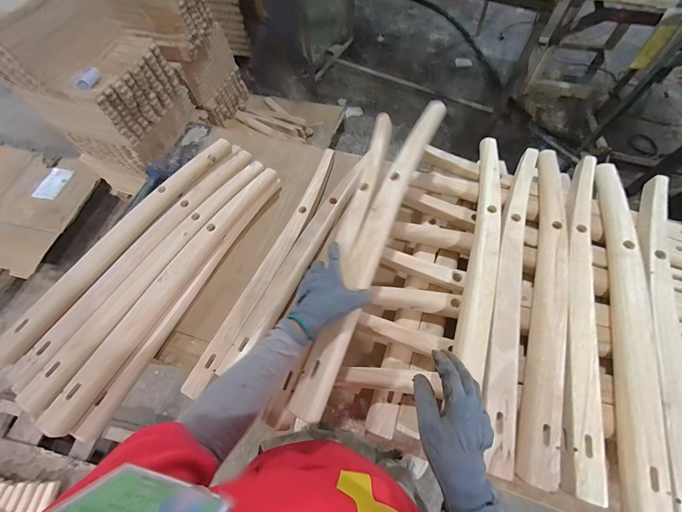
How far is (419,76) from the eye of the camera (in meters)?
2.15

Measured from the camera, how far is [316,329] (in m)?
0.40

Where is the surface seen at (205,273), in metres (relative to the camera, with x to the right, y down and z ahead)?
(-0.286, 0.036, 0.611)

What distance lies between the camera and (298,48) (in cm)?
204.7

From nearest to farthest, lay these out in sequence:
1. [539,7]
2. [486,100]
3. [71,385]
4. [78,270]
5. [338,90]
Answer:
[71,385] → [78,270] → [539,7] → [486,100] → [338,90]

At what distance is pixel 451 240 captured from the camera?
57.3cm

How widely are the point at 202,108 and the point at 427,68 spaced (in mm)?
1673

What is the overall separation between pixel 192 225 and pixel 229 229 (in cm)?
7.6

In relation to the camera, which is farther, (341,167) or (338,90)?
(338,90)

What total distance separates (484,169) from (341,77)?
6.520ft

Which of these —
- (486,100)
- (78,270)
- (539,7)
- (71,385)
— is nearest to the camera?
(71,385)

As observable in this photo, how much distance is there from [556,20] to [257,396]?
99.39 inches

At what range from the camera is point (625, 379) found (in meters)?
0.43

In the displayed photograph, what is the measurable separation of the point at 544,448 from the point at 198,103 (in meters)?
1.92

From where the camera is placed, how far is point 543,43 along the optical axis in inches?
70.62

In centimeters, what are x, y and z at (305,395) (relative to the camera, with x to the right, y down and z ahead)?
(-5.0, 19.5, 40.6)

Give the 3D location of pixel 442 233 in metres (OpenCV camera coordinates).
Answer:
(0.201, -0.045, 0.576)

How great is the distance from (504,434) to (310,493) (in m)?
0.29

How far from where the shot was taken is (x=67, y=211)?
5.389ft

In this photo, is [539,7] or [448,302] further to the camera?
[539,7]

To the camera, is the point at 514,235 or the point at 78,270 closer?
the point at 514,235

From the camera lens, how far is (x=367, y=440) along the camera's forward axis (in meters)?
1.19

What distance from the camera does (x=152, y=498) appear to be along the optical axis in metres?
0.21
